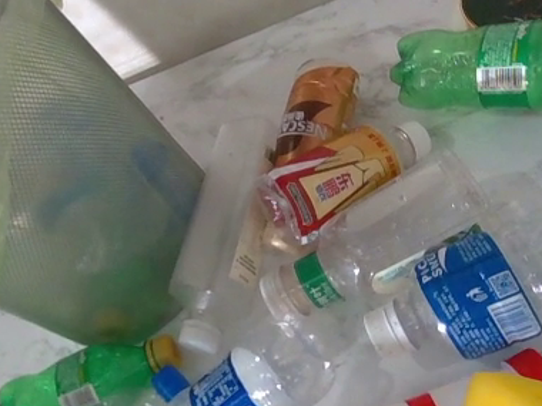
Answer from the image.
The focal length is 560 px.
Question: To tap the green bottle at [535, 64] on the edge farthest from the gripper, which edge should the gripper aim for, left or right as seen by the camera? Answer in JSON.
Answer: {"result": "right"}

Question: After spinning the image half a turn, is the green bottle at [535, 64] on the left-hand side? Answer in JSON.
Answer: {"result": "yes"}

